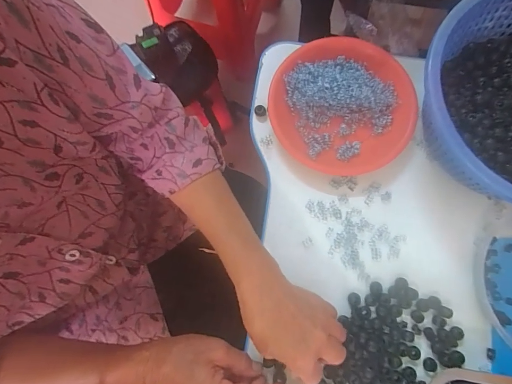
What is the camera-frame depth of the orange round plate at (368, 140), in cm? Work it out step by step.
Opposite edges: (267, 106), (418, 106)
Real size across the line of sight ≈ 20.3 cm
Size in the image = 418 − 267 = 151 px
Focal length ≈ 310 px
Distance from the camera = focal length × real size ÷ size in the image = 310 × 20.3 ÷ 151 = 41.7 cm
